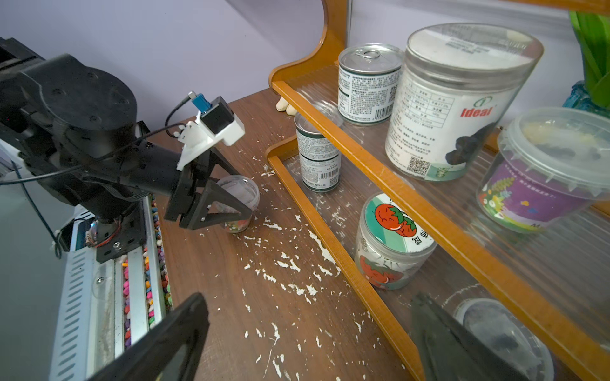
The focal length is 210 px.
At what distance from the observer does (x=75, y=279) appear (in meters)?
0.33

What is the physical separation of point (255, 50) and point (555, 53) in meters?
0.69

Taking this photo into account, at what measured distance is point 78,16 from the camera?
17.69 inches

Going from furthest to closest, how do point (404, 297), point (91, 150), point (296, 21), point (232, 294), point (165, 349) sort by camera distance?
1. point (296, 21)
2. point (232, 294)
3. point (404, 297)
4. point (91, 150)
5. point (165, 349)

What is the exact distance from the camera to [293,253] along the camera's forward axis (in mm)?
333

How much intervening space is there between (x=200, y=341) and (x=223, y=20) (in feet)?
2.32

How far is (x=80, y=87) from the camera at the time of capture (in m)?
0.18

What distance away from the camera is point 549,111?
0.496 feet

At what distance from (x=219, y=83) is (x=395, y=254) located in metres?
0.68

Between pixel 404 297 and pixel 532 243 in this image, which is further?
pixel 404 297

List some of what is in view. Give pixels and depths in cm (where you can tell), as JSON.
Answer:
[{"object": "dark-filled cup", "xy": [495, 333], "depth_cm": 18.8}, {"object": "clear cup", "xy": [246, 192]}]

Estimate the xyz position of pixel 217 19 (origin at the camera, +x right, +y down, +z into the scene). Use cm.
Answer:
(-23.7, -41.6, 57.1)

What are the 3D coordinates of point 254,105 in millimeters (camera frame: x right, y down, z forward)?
(-150, -218, 624)

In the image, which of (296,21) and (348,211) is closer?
(348,211)

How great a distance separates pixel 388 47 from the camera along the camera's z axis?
0.836 ft

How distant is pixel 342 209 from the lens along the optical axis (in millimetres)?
371

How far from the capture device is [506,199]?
0.521 ft

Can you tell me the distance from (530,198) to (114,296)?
0.49 m
